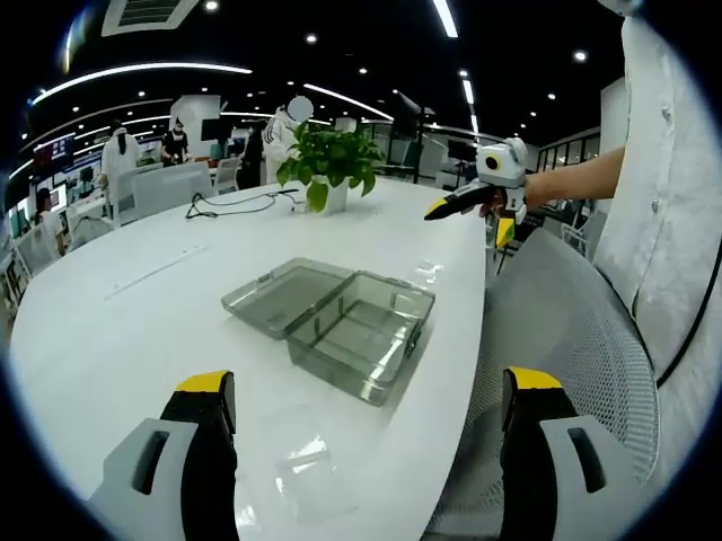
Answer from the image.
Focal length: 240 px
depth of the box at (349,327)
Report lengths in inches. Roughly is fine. It's roughly 12 inches from the lens.
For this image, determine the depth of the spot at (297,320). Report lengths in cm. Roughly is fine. The spot at (297,320) sits about 24 centimetres away.
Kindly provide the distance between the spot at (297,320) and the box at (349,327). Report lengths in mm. Estimated: 81 millimetres.
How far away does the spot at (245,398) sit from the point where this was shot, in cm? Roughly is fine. Estimated at 18 centimetres.
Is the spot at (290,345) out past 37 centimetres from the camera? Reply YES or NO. NO.
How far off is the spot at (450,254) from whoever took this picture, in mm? I'd estimate 554 millimetres.
